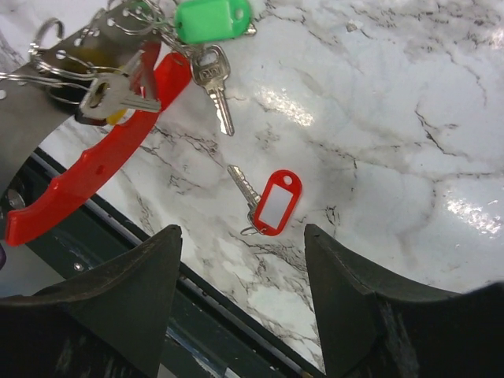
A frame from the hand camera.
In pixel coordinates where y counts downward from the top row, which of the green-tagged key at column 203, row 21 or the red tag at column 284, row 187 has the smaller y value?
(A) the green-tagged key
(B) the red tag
A

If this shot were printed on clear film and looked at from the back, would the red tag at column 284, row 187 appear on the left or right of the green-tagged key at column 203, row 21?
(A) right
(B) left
B

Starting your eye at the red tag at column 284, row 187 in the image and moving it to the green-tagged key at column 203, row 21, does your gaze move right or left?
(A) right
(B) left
B

